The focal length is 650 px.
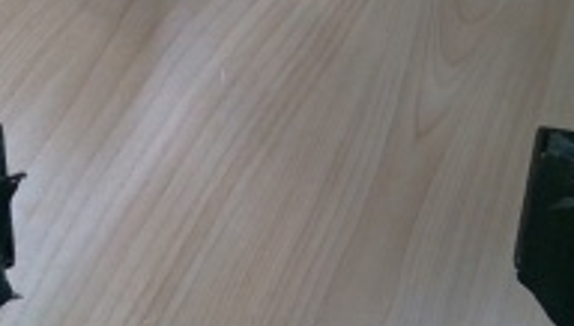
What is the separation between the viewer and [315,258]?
8.93 inches

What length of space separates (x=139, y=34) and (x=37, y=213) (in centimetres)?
8.3

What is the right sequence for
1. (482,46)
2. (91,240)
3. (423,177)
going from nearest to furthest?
(91,240)
(423,177)
(482,46)

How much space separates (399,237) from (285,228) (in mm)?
44

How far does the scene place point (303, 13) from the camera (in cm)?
28.0

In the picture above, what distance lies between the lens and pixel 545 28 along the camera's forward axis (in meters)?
0.331

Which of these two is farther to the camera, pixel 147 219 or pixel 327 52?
pixel 327 52

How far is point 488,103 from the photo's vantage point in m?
0.293

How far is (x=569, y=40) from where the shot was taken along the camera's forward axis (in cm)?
33.3

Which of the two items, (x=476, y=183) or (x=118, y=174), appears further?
(x=476, y=183)

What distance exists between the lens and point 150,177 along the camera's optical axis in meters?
0.218

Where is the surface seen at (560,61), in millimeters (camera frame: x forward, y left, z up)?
(323, -127, 48)

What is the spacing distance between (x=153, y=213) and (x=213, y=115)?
0.154 ft

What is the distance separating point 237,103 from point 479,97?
0.366ft

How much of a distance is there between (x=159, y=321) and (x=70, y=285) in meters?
0.030

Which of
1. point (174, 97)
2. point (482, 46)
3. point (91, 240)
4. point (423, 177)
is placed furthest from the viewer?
point (482, 46)

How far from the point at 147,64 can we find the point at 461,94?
0.136 m

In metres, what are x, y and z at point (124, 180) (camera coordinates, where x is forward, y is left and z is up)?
(0.214, 0.055, -0.006)

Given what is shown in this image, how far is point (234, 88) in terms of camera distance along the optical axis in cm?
24.9

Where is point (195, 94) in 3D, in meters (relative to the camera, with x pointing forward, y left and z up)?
(0.241, 0.035, 0.026)

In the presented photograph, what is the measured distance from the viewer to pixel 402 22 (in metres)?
0.298

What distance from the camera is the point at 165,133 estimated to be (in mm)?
229

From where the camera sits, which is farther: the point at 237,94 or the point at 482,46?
the point at 482,46
